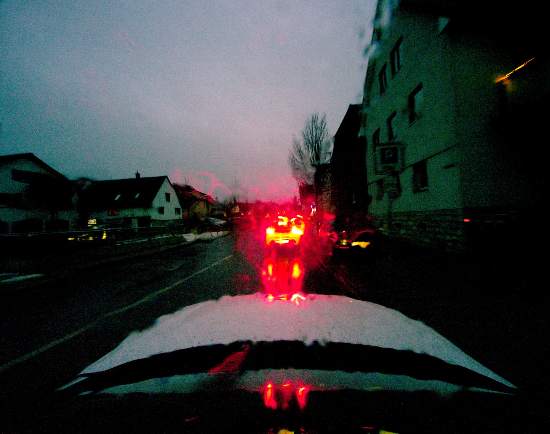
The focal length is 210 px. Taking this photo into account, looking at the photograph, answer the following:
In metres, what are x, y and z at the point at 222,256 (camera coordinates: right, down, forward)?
(-2.29, 1.65, 8.42)

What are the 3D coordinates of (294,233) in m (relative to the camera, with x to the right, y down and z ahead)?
(0.72, 0.83, 9.58)

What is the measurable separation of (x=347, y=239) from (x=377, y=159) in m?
2.81

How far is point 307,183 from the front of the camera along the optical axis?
13.5 metres

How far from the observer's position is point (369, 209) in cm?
1387

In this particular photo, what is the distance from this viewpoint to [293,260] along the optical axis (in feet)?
30.8

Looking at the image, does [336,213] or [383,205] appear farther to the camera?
[336,213]

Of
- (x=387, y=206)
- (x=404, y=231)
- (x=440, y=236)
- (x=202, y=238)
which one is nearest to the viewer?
(x=440, y=236)

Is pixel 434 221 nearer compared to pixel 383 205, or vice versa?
pixel 434 221

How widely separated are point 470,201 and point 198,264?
28.9 ft

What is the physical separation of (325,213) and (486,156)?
2269 cm

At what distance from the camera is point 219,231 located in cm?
2226

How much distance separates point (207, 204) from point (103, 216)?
30.2 m

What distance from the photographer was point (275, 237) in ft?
31.2

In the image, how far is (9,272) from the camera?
5.56m

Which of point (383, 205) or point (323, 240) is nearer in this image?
point (323, 240)

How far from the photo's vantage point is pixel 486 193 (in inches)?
242

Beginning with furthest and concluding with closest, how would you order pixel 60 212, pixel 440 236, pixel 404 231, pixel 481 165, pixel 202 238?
pixel 60 212, pixel 202 238, pixel 404 231, pixel 440 236, pixel 481 165

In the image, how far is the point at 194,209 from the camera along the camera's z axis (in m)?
51.4

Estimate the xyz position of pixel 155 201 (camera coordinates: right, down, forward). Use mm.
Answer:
(-19938, -2336, 33370)

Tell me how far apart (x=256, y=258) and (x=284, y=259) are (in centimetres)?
192

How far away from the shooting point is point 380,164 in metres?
6.13

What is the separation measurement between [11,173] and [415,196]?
29.8 metres
